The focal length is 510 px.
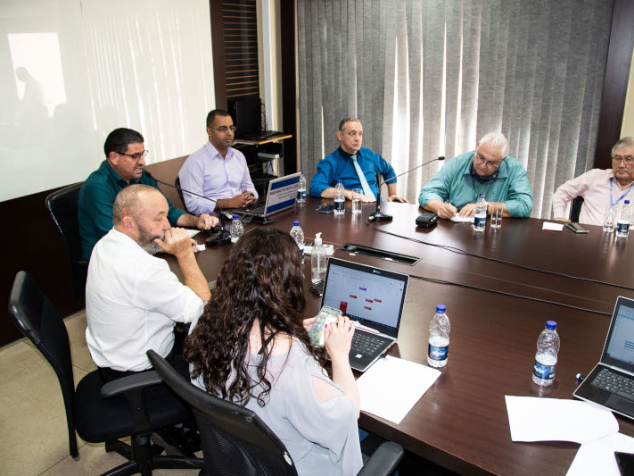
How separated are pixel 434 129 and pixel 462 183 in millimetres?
1584

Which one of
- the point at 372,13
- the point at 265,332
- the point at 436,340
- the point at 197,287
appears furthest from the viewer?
the point at 372,13

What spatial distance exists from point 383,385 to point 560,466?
0.53 meters

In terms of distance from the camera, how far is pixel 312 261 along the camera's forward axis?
252 cm

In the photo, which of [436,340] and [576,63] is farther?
[576,63]

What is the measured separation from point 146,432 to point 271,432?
996mm

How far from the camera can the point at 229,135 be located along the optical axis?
376cm

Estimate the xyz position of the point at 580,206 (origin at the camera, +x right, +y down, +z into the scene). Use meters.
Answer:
(1.83, -0.22, 3.48)

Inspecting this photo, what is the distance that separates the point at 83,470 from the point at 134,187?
134 centimetres

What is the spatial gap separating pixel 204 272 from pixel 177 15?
2.90 m

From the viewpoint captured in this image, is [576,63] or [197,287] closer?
[197,287]

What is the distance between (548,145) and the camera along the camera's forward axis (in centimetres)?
441

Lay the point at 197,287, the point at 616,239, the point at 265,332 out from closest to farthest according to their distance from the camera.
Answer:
the point at 265,332
the point at 197,287
the point at 616,239

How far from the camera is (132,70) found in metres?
4.05

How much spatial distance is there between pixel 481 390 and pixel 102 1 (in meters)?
3.70

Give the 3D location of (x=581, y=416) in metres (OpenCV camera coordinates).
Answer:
(0.76, 0.51, 1.44)

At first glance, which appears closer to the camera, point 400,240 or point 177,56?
point 400,240

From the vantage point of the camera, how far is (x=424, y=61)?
4.84m

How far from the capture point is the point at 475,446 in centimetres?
133

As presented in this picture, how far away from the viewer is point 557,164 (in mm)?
4405

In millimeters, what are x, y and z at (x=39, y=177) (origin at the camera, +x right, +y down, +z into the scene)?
(-1858, -407, 3462)

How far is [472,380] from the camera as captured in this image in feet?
5.27

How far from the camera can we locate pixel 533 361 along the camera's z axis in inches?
67.3
